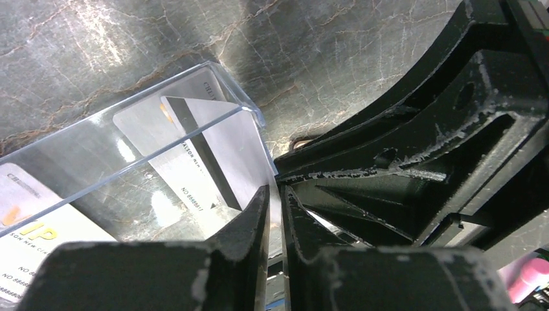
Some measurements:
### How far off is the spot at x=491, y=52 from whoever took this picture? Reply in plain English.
7.3 cm from the camera.

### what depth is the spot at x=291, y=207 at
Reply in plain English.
10.9 cm from the camera.

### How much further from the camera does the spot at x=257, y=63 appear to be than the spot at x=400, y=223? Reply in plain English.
3.3 cm behind.

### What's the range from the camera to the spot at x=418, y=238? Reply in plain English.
It's roughly 11.7 cm from the lens.

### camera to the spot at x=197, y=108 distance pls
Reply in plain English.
I'd estimate 14.6 cm.

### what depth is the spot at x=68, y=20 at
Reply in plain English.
About 11.9 cm from the camera.

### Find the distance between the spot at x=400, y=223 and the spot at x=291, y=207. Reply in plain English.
They're about 5.3 cm apart.

